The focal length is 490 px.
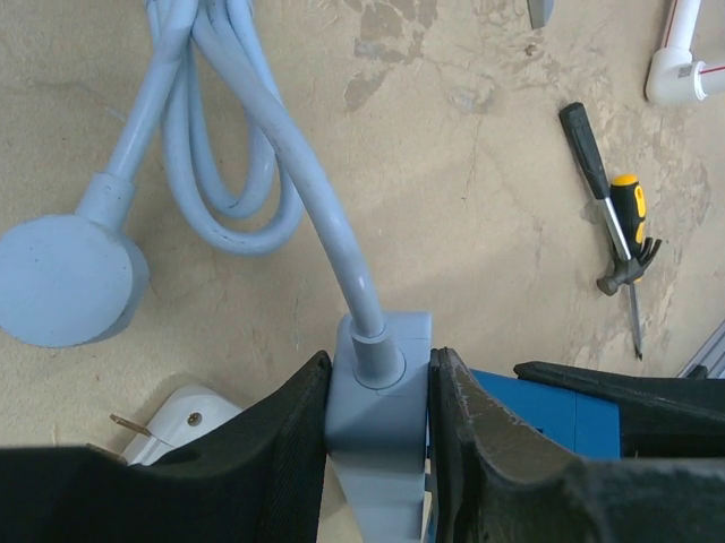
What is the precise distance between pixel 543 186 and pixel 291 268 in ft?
0.705

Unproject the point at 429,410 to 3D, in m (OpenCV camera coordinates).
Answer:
(0.018, 0.036, 0.125)

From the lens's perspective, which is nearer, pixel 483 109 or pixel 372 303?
pixel 372 303

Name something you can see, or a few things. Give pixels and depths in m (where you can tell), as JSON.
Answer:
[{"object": "screwdriver", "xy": [620, 204], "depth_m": 0.391}, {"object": "pale blue power strip", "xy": [380, 423], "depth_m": 0.121}, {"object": "coiled cord", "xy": [232, 147]}]

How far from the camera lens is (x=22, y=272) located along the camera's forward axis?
0.127m

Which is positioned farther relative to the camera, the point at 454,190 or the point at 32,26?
the point at 454,190

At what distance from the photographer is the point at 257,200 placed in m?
0.175

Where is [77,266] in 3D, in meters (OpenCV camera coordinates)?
(-0.073, -0.001, 0.133)

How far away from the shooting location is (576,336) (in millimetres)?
403

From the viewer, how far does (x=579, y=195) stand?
15.21 inches

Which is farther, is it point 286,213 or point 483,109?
point 483,109

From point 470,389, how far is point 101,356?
0.159m

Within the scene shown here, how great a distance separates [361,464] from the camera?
12.7cm

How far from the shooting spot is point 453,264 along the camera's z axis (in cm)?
31.0

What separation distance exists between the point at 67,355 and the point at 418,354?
0.143 metres

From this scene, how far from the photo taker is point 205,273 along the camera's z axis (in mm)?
221

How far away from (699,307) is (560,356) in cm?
31.7

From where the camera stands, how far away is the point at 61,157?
0.189m
